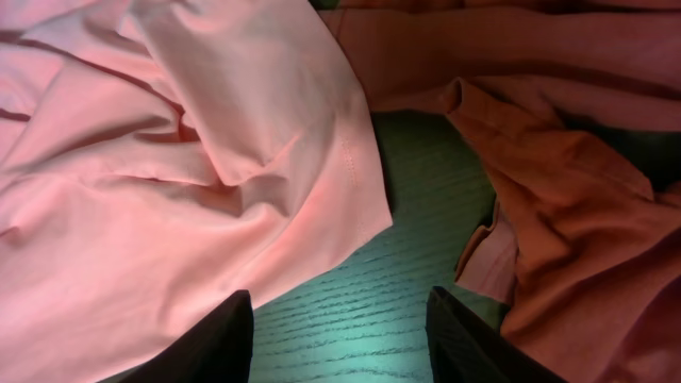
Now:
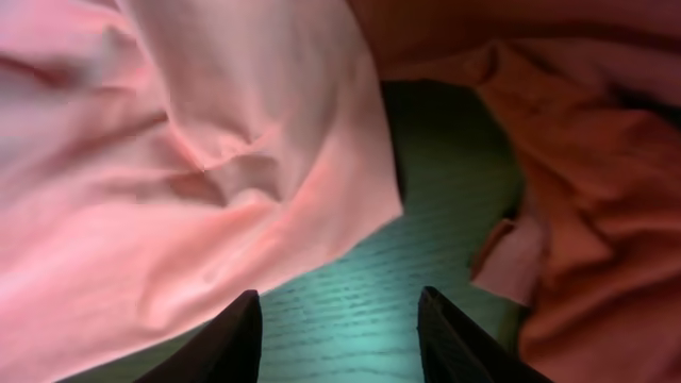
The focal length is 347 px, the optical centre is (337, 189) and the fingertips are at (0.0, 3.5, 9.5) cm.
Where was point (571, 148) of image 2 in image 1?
[528, 163]
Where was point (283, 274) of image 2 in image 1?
[290, 281]
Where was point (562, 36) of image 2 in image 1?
[513, 73]
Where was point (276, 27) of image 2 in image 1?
[283, 69]
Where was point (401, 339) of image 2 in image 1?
[398, 340]
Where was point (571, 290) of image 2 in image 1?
[540, 285]
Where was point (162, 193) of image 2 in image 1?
[185, 209]
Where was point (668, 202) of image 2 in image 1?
[609, 205]
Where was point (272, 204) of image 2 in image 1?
[281, 218]
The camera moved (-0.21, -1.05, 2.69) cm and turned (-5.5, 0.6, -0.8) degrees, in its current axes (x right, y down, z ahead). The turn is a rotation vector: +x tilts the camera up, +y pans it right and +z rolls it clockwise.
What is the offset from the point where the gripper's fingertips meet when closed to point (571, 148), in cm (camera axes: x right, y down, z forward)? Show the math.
Match in image 1: (528, 163)
Lens distortion: small
Corrected for the turn = (528, 163) rotated by (5.5, -0.6, 0.8) degrees = (526, 132)
Shift in x = 526 - 571 = -45 px
Pixels from centre = 526 - 337 = 189 px
Depth = (focal length × move right - pixels from centre × move ahead) / shift = (347 × (-0.21) - 189 × 2.69) / (-45) = (-72.87 - 508.41) / (-45) = -581.28 / (-45) = 12.9 cm
Right of the camera = (x - centre x) × depth / focal length = (571 - 337) × 12.9 / 347 = 8.7 cm
Down from the camera = (y - centre y) × depth / focal length = (148 - 189) × 12.9 / 347 = -1.5 cm
From the fingertips = (right, down, depth) - fingertips = (8.7, -1.5, 12.9) - (0.0, 3.5, 9.5) = (8.7, -5.0, 3.4) cm
Would the fingertips close on that exact spot? no
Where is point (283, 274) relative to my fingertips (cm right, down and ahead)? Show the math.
Match in image 1: (290, 281)
Lens distortion: small
Corrected for the turn = (290, 281) rotated by (5.5, -0.6, 0.8) degrees = (286, 246)
Shift in y = 246 - 274 = -28 px
Pixels from centre = 246 - 189 = 57 px
Depth = (focal length × move down - pixels from centre × move ahead) / shift = (347 × (-1.05) - 57 × 2.69) / (-28) = (-364.35 - 153.33) / (-28) = -517.68 / (-28) = 18.5 cm
Right of the camera = (x - centre x) × depth / focal length = (283 - 337) × 18.5 / 347 = -2.9 cm
Down from the camera = (y - centre y) × depth / focal length = (274 - 189) × 18.5 / 347 = 4.5 cm
From the fingertips = (right, down, depth) - fingertips = (-2.9, 4.5, 18.5) - (0.0, 3.5, 9.5) = (-2.9, 1.0, 9.0) cm
Would the fingertips close on that exact spot? no
